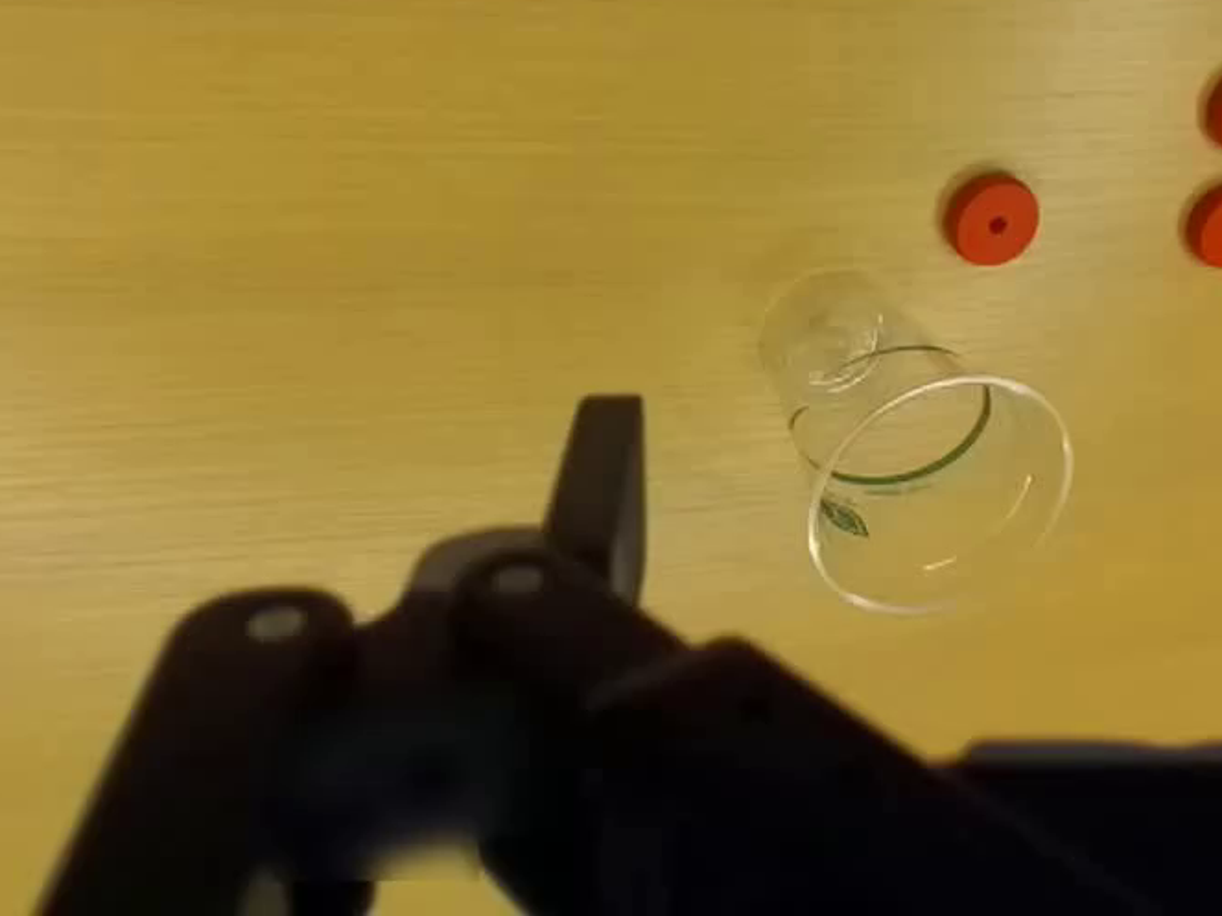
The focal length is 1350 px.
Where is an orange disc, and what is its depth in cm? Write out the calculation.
Location: (992, 212)
Edge pixels: (946, 219), (1038, 219)
Apparent size = 1038 - 946 = 92 px
True size ≈ 3.7 cm
Depth = focal length * true size / apparent size = 1350 * 3.7 / 92 = 54.3 cm
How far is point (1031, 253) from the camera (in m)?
0.543
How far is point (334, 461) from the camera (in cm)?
49.1
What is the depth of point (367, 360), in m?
0.477
